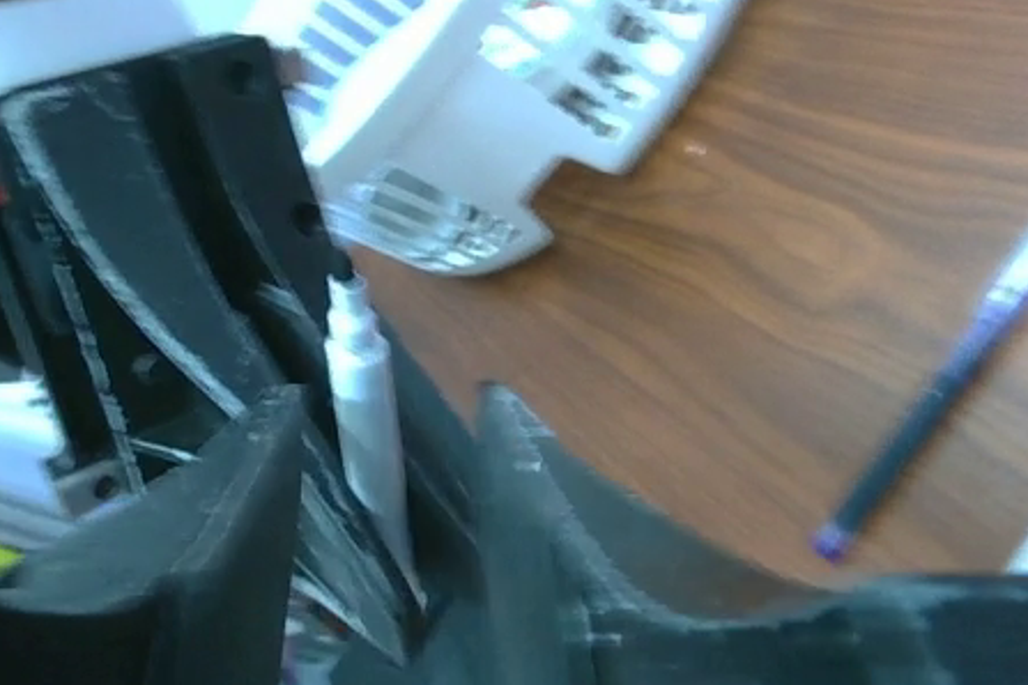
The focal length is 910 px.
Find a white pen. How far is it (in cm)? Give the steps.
Position in the image: (357, 350)
Opposite edges: (338, 429), (399, 421)
Size in pixels = √((399 − 338)² + (429 − 421)²) = 62 px
Actual size ≈ 1.0 cm
Depth = focal length × actual size / size in pixels = 910 × 1.0 / 62 = 14.7 cm
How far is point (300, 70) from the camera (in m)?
0.204
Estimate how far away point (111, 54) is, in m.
0.192
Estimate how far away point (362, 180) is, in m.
0.462
